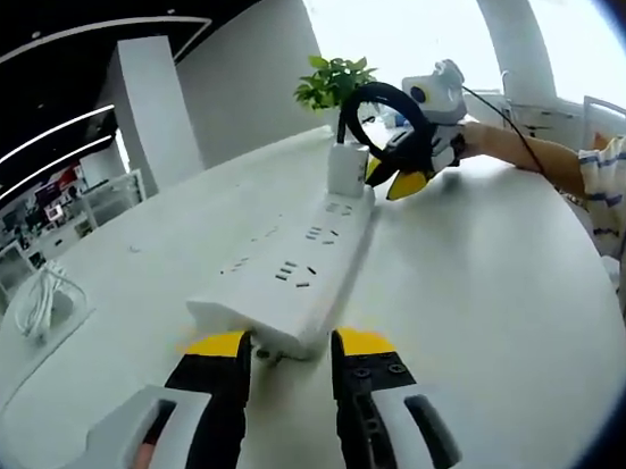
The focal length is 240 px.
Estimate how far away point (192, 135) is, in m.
2.82
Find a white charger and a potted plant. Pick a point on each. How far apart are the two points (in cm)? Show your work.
White charger: at (348, 167), depth: about 21.8 cm
Potted plant: at (334, 80), depth: about 80.4 cm
Difference in the image plane: about 51.1 cm
Depth difference = 80.4 - 21.8 = 58.6 cm
Straight-line distance = sqrt(difference in the image plane^2 + depth difference^2) = sqrt(51.1^2 + 58.6^2) = 77.8 cm
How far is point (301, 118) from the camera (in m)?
2.52
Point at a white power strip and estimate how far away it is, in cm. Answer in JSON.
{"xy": [291, 275], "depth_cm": 13.9}
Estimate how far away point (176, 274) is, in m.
0.24
